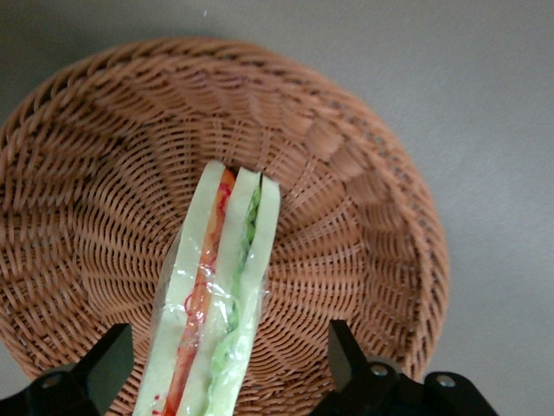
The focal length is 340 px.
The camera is 23 cm above the work surface.
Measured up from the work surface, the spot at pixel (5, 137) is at 5 cm.
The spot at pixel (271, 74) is 6 cm above the work surface.
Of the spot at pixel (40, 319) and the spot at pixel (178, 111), the spot at pixel (178, 111) is lower.
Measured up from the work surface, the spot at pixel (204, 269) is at 8 cm.
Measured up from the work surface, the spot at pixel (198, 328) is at 10 cm.
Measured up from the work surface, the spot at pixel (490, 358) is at 0 cm.
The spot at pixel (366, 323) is 2 cm above the work surface.
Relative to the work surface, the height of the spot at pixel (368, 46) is 0 cm.
